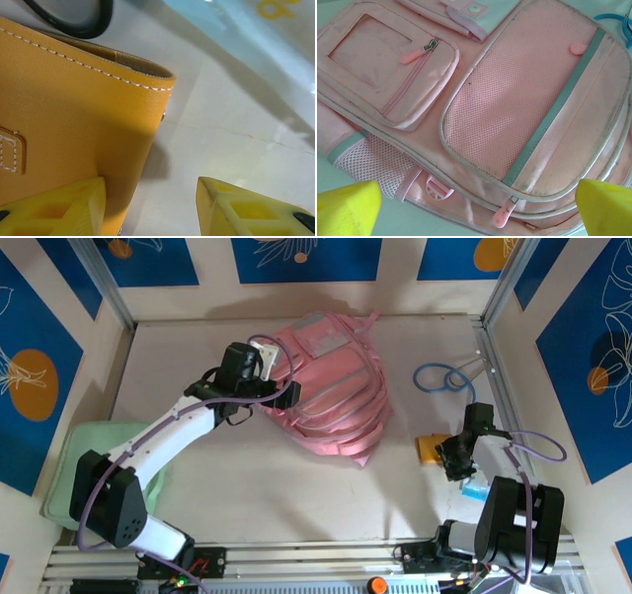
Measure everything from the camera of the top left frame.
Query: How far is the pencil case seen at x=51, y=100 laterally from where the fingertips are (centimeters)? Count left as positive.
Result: +3.5
